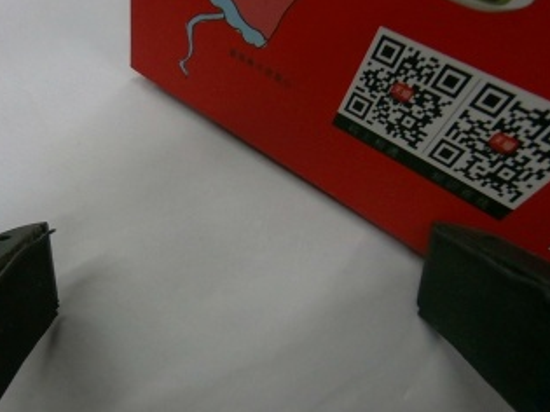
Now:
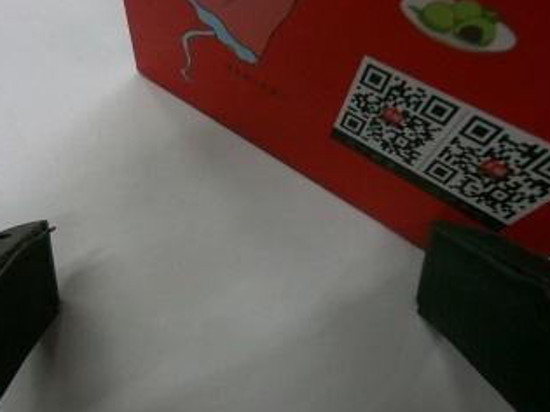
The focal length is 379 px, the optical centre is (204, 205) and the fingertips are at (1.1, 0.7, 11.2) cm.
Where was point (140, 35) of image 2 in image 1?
[141, 26]
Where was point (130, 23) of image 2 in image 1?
[132, 13]
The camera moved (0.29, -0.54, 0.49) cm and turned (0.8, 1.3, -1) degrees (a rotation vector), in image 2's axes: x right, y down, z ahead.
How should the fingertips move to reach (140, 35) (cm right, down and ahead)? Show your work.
Same point in image 1: (141, 26)
Lens distortion: small
Corrected for the turn = (141, 26) rotated by (-0.8, -1.3, 1) degrees = (136, 31)
Shift in x = 136 - 140 = -4 px, too small to triangulate
Depth by eye ≈ 10.8 cm
Right of the camera = (x - centre x) × depth / focal length = (140 - 204) × 10.8 / 379 = -1.8 cm
Down from the camera = (y - centre y) × depth / focal length = (35 - 205) × 10.8 / 379 = -4.8 cm
Offset = (right, down, depth) - fingertips = (-1.8, -4.8, 10.8) - (1.1, 0.7, 11.2) = (-2.9, -5.5, -0.4) cm
Would the fingertips close on that exact spot? no
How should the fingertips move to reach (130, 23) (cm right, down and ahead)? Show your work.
Same point in image 1: (132, 13)
Lens distortion: small
Corrected for the turn = (132, 13) rotated by (-0.8, -1.3, 1) degrees = (127, 17)
Shift in y = 17 - 23 = -6 px, too small to triangulate
Depth by eye ≈ 10.8 cm
Right of the camera = (x - centre x) × depth / focal length = (130 - 204) × 10.8 / 379 = -2.1 cm
Down from the camera = (y - centre y) × depth / focal length = (23 - 205) × 10.8 / 379 = -5.2 cm
Offset = (right, down, depth) - fingertips = (-2.1, -5.2, 10.8) - (1.1, 0.7, 11.2) = (-3.2, -5.9, -0.4) cm
Would the fingertips close on that exact spot? no
